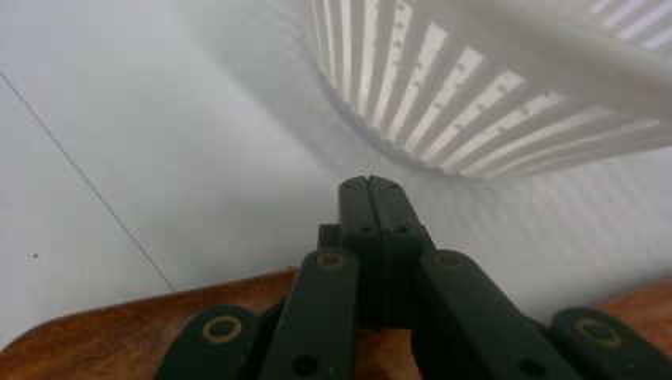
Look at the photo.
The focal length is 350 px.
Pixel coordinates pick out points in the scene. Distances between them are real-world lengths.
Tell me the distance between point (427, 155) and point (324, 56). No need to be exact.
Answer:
48 millimetres
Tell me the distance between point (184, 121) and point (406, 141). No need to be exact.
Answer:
92 millimetres
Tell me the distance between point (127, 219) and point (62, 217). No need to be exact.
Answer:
28 millimetres
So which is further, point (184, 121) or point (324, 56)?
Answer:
point (184, 121)
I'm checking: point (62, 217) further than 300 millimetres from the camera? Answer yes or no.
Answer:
no
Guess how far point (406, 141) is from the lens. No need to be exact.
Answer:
112 millimetres
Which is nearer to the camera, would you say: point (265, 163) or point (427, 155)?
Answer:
point (427, 155)
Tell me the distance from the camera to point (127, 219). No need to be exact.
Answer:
139 millimetres
